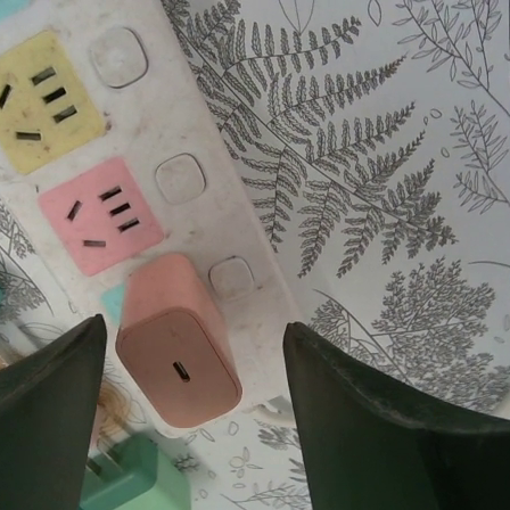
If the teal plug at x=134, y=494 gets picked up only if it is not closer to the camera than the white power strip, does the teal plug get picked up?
yes
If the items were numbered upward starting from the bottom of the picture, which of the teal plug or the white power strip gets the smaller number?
the teal plug
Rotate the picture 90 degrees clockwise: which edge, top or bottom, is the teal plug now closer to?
top
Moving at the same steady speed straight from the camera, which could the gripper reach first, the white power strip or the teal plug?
the white power strip
